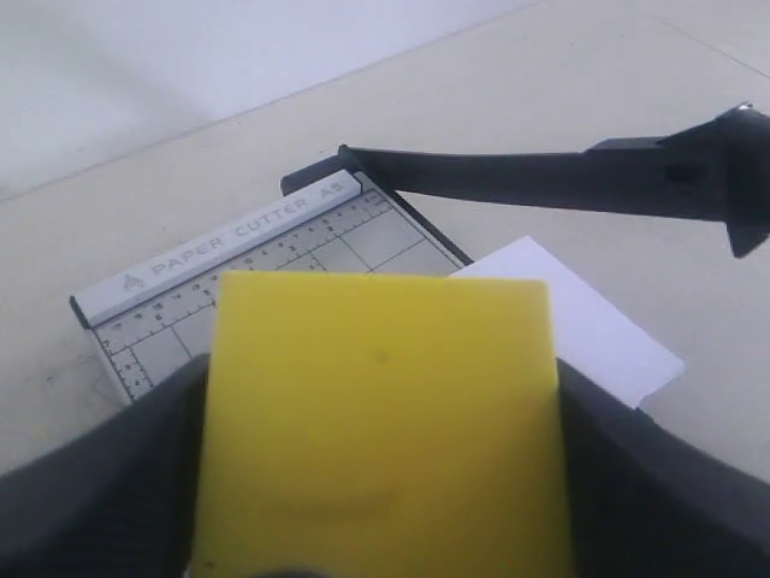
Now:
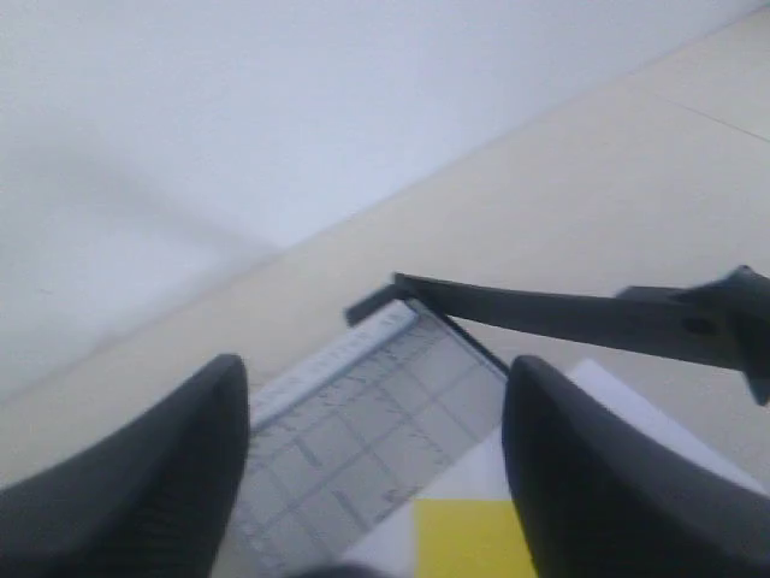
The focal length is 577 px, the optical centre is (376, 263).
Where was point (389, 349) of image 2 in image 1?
[327, 220]
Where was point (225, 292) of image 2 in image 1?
[145, 156]
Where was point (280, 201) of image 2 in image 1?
[214, 57]
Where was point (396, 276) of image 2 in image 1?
[341, 148]
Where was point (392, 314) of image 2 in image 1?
[335, 183]
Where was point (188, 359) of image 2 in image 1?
[96, 223]
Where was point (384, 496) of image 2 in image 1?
hidden
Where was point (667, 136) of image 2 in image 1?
[633, 43]
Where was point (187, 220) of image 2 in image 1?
[99, 60]
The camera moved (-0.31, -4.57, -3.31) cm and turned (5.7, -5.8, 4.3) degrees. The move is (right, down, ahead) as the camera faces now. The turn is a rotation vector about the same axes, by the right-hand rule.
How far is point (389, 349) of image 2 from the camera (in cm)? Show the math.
Same point in image 1: (327, 220)
Lens distortion: small
With the camera's turn undone = (327, 220) rotated by (-5.7, 5.8, -4.3) degrees = (385, 279)
Disparity in y = 279 - 349 = -70 px
Pixels from centre = 279 - 263 = 16 px
Depth = (focal length * move down - pixels from centre * move ahead) / disparity = (577 * (-4.57) - 16 * (-3.31)) / (-70) = (-2636.89 - (-52.96)) / (-70) = -2583.93 / (-70) = 36.9 cm
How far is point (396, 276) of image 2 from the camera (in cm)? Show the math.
Same point in image 1: (341, 148)
Lens distortion: small
With the camera's turn undone = (341, 148) rotated by (-5.7, 5.8, -4.3) degrees = (393, 208)
Disparity in y = 208 - 276 = -68 px
Pixels from centre = 208 - 263 = -55 px
Depth = (focal length * move down - pixels from centre * move ahead) / disparity = (577 * (-4.57) - (-55) * (-3.31)) / (-68) = (-2636.89 - 182.05) / (-68) = -2818.94 / (-68) = 41.5 cm
